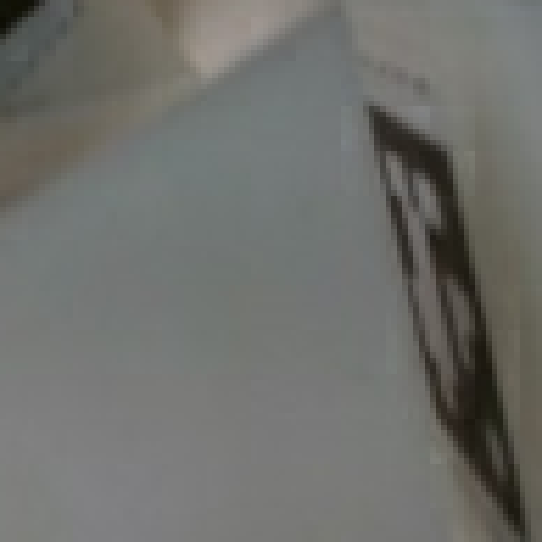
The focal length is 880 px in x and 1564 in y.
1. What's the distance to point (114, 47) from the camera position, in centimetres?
8.8
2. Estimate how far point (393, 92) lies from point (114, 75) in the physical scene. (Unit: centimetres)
2.7
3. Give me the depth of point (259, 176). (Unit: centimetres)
4.8
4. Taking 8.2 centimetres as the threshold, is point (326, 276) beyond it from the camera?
no
